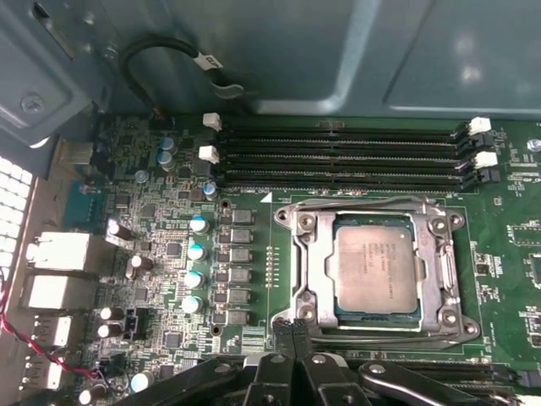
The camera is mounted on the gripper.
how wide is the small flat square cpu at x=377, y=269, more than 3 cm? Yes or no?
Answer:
Yes.
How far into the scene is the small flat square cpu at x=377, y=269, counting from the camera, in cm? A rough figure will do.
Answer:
Roughly 17 cm.
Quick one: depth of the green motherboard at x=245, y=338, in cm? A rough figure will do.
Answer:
Roughly 17 cm.
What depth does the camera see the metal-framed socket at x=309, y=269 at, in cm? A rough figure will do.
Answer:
Roughly 17 cm.
